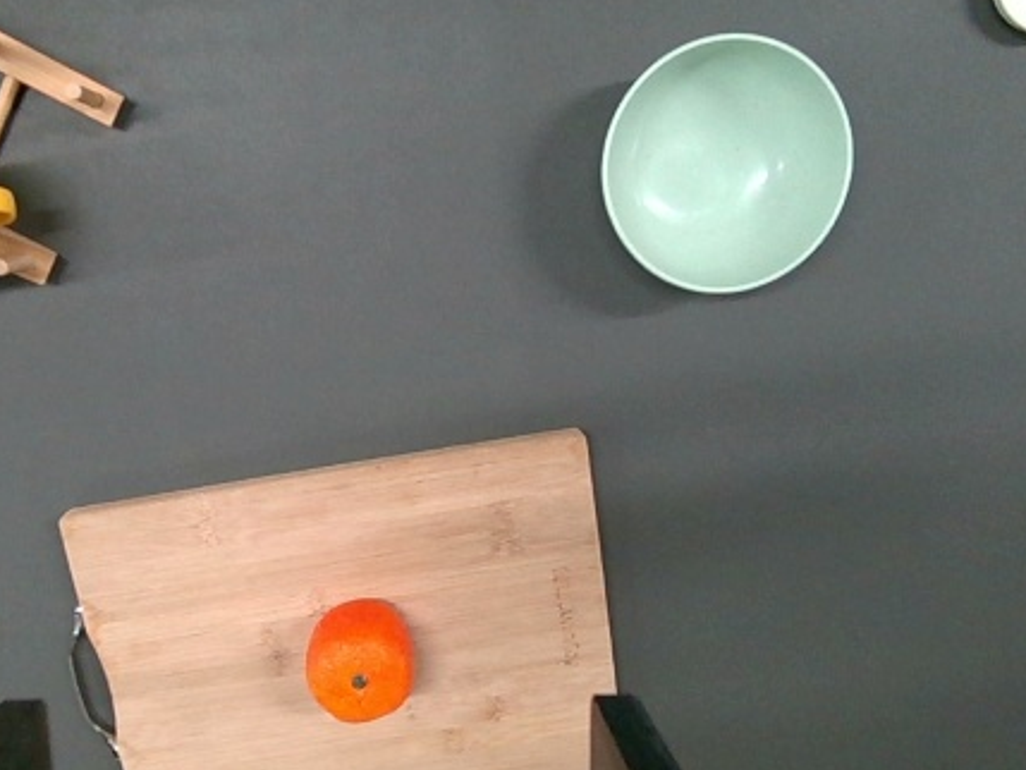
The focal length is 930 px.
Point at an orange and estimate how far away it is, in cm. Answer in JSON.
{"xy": [362, 670], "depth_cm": 53.7}
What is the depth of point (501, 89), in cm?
53.6
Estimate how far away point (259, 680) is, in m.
0.60
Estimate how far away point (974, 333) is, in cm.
56.9
